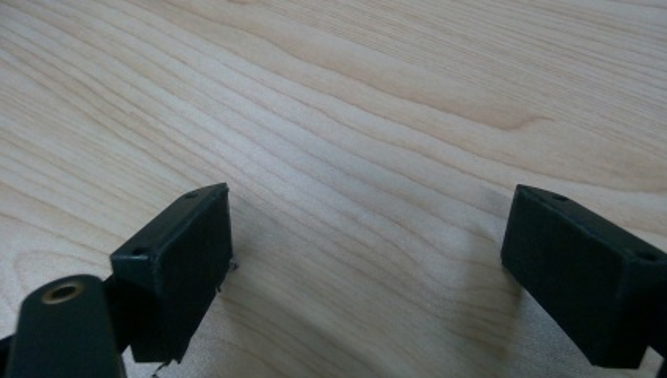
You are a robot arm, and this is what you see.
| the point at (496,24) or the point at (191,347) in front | the point at (191,347) |
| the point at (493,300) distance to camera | 9.6 centimeters |
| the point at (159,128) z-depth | 12.4 centimeters |
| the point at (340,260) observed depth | 10.2 centimeters |
